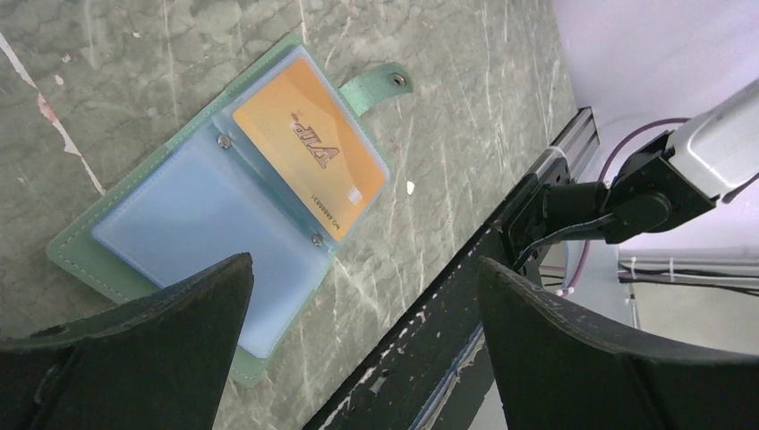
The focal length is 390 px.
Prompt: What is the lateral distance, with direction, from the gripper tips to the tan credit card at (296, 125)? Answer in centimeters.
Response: left: 3.7 cm

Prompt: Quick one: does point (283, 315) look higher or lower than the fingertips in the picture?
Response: lower

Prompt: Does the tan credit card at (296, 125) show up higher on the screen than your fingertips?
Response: yes

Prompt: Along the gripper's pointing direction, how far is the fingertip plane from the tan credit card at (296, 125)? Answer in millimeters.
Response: 80 mm

